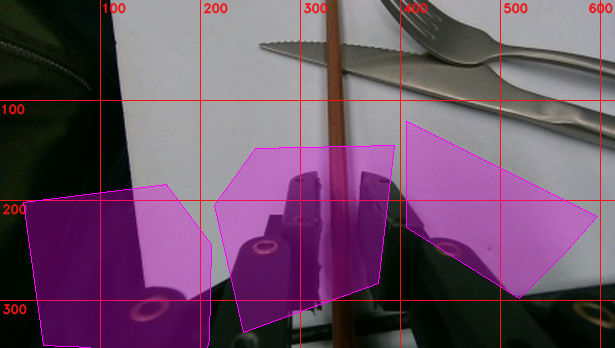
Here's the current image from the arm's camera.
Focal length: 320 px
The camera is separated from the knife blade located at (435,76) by 12.7 centimetres.
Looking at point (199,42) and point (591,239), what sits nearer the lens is point (591,239).
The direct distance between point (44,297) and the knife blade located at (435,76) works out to 23.9 centimetres.
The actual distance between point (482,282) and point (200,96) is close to 12.4 centimetres.
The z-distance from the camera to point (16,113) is 17.3 centimetres.
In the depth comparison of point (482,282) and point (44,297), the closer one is point (482,282).
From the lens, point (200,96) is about 13.8 centimetres away.
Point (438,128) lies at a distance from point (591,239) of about 6.1 centimetres.
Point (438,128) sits 12.1 centimetres from the camera.
